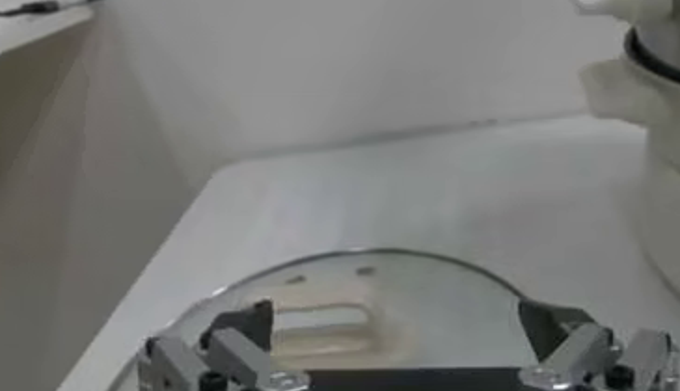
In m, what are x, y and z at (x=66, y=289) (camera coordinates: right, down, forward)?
(-0.388, 0.132, 0.889)

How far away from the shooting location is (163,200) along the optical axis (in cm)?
79.9

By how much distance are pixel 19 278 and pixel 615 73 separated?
84.2 cm

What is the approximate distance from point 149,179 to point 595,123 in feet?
1.766

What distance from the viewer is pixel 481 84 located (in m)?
0.672

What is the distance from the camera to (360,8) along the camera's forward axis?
65.8 centimetres

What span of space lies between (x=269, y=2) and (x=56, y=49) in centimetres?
27.0

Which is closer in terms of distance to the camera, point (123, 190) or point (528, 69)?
point (528, 69)

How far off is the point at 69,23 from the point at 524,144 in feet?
1.635

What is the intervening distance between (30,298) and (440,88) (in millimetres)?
660

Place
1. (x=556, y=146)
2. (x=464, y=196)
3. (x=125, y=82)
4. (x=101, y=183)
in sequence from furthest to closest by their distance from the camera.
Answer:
1. (x=101, y=183)
2. (x=125, y=82)
3. (x=556, y=146)
4. (x=464, y=196)

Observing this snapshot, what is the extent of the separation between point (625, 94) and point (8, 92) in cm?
71.8

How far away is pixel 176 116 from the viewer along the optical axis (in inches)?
29.41

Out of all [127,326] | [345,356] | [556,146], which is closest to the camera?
[345,356]

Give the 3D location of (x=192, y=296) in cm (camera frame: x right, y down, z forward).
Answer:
(-11.4, 7.8, 48.6)

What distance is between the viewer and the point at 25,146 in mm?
796

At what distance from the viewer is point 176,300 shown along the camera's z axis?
48.5 centimetres

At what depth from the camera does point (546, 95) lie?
0.665 m

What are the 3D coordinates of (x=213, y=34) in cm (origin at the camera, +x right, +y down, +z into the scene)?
(-14.4, -18.4, 69.7)

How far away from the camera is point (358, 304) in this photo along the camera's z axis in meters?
0.333

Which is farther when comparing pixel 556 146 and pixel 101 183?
pixel 101 183

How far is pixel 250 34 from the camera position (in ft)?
2.263

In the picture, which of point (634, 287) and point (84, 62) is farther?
point (84, 62)
